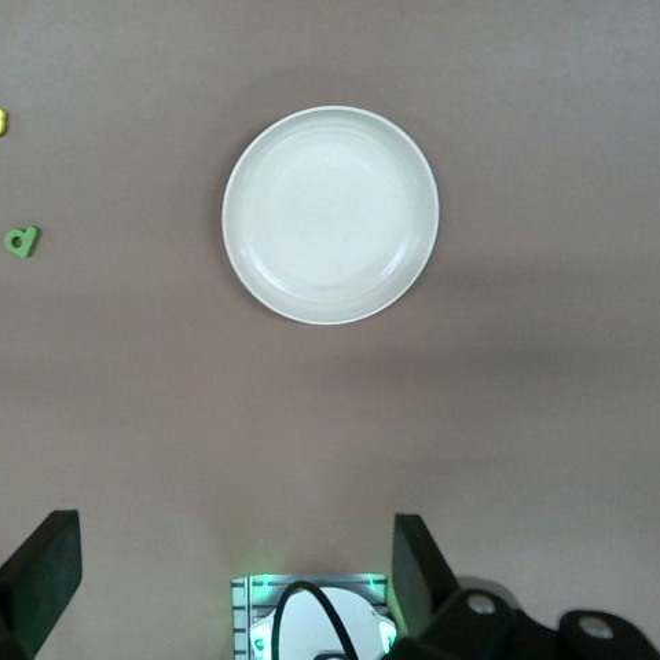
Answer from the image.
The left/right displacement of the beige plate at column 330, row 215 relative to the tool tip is 6 cm to the right.
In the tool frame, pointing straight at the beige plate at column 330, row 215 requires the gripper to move up.
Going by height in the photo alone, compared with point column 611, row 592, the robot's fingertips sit higher.
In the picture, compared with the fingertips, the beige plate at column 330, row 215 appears higher.
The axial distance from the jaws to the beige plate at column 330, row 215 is 36 cm.
